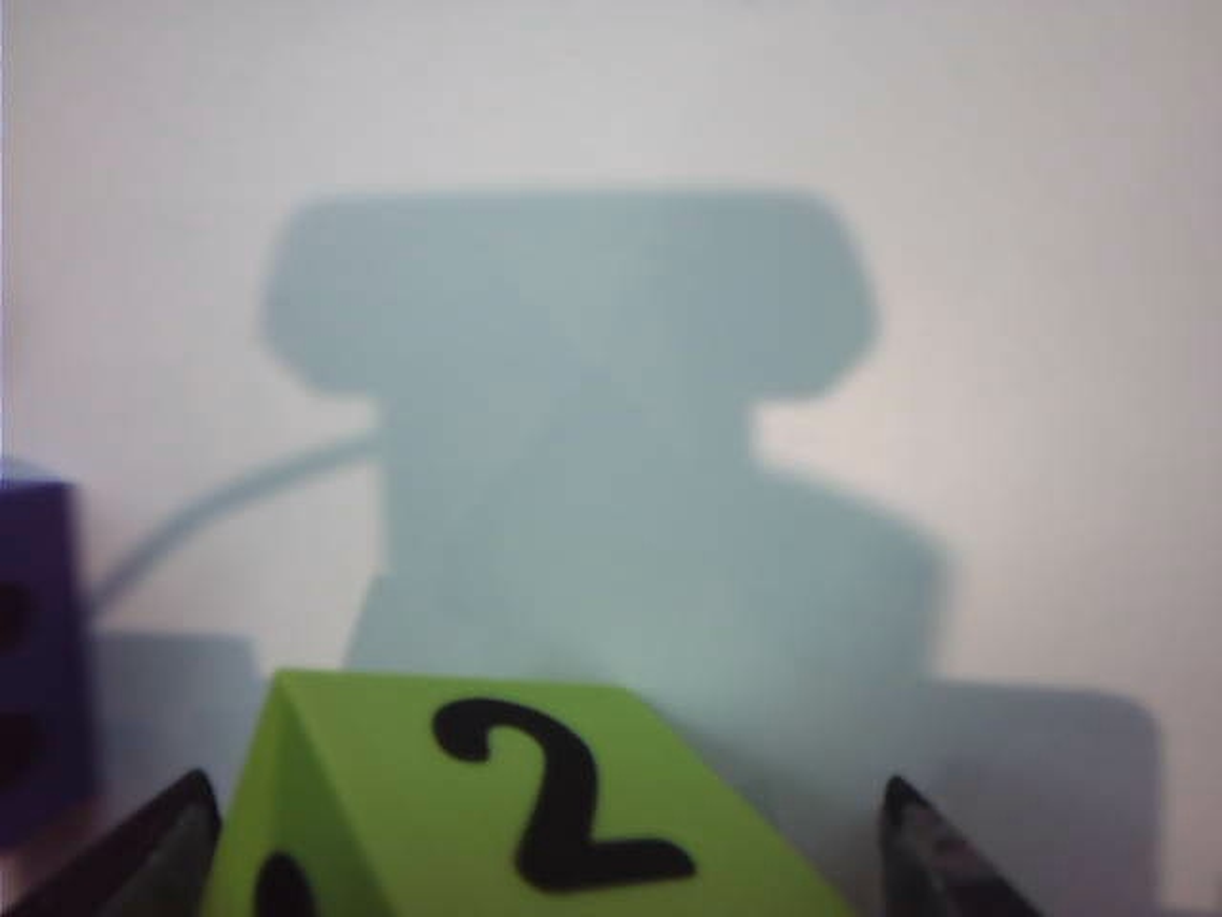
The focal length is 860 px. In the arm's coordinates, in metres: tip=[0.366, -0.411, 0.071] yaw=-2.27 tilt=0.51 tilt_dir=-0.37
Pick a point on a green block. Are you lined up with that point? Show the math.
Green block: pixel (401, 793)
Going straight down, the gripper lands at: (542, 808)
Error right in the picture ≈ -0.010 m
Error up in the picture ≈ 0.006 m
Picture right, in the arm's axes = (cos(yaw), sin(yaw)) = (cos(-2.27), sin(-2.27)) = (-0.644, -0.765)
Picture up, in the arm's axes = (-sin(yaw), cos(yaw)) = (0.765, -0.644)
Move = error right × picture right + error up × picture up = -0.010 × (-0.644, -0.765) + 0.006 × (0.765, -0.644) = (0.011, 0.004) m
New position = tip + move = (0.366, -0.411) + (0.011, 0.004) = (0.377, -0.407) m
Length of the move = √(0.011² + 0.004²) = 0.012 m
Lined up (within 0.02 m)? 0.012 < 0.02, so yes
